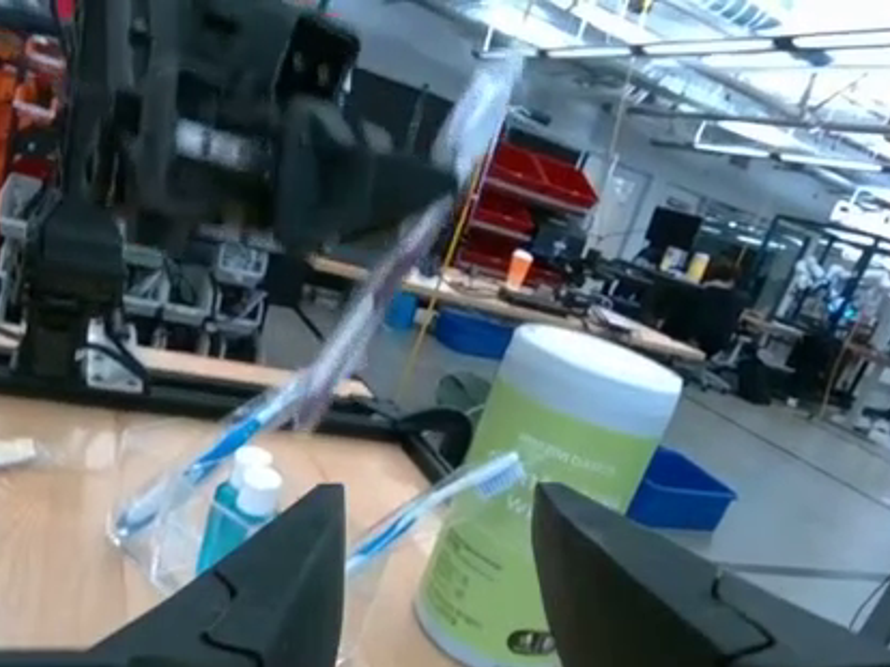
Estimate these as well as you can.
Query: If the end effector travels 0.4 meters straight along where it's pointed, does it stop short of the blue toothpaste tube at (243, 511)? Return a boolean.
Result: False
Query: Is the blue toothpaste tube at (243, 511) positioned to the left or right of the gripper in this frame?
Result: Going by the photo, left.
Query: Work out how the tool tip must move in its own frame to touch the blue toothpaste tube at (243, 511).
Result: Move 0.085 meters left, 0.151 meters down and 0.256 meters forward.
